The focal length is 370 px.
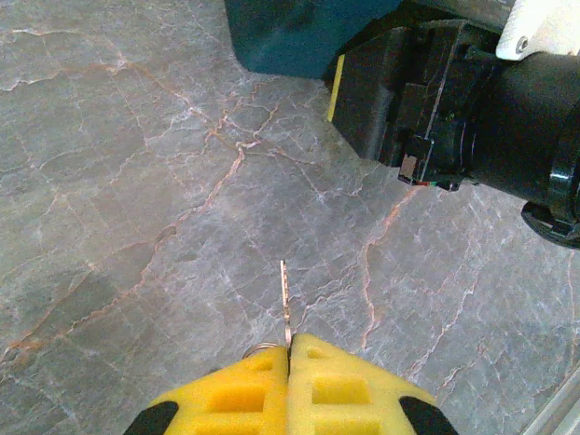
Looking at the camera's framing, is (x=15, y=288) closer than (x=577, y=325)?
Yes

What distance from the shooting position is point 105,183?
0.154 metres

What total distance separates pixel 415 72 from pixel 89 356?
175 mm

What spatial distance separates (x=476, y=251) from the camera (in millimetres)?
273

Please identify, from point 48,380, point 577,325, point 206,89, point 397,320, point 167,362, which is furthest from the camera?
point 577,325

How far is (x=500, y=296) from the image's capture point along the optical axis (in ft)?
0.910

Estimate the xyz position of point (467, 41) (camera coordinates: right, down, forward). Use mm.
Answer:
(64, -64, 133)

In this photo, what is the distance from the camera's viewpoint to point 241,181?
186 mm

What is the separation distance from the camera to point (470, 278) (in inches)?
10.37

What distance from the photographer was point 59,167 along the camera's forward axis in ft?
0.478

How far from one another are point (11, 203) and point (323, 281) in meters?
0.144

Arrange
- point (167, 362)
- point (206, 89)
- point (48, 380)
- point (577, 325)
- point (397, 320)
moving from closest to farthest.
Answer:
point (48, 380) → point (167, 362) → point (206, 89) → point (397, 320) → point (577, 325)

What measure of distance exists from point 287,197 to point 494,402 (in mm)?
206

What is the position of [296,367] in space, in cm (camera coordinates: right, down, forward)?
(0.1, 3.1, 7.5)

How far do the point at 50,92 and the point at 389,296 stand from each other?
0.201 meters

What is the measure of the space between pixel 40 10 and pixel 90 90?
38 millimetres

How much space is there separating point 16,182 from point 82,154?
0.085 ft

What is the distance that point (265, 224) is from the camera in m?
0.188

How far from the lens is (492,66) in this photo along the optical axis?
0.468 feet

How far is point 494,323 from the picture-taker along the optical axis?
0.268 m

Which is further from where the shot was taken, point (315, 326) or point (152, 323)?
point (315, 326)

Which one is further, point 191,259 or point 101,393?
point 191,259

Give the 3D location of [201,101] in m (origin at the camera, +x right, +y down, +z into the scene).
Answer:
(-0.044, -0.058, 0.183)
